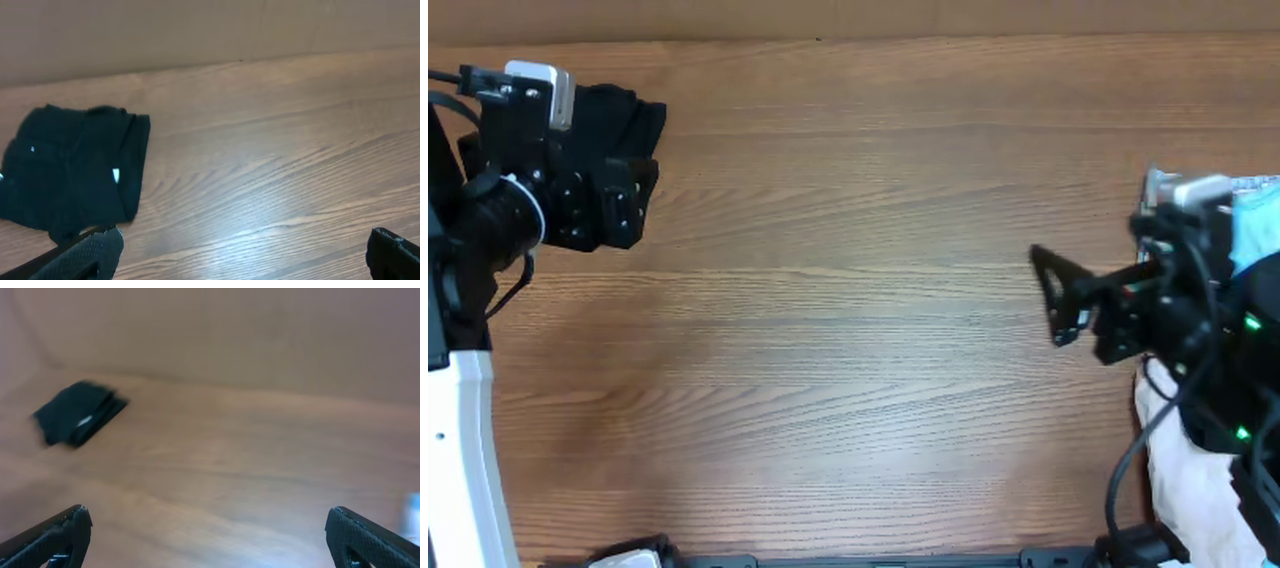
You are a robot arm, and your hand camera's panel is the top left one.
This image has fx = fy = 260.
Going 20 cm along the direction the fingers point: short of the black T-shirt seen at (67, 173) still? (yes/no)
Yes.
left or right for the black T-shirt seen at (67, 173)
left
